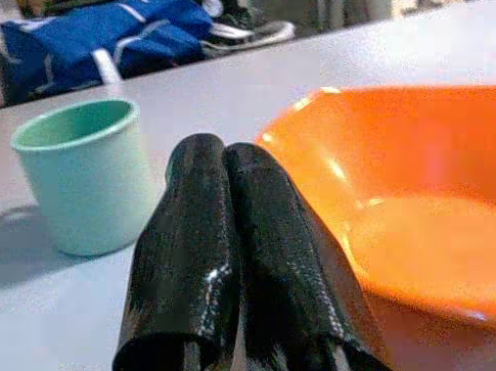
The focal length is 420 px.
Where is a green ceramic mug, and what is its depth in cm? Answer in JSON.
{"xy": [81, 151], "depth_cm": 23.2}
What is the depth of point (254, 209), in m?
0.068
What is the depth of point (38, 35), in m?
0.668
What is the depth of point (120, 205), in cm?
25.4
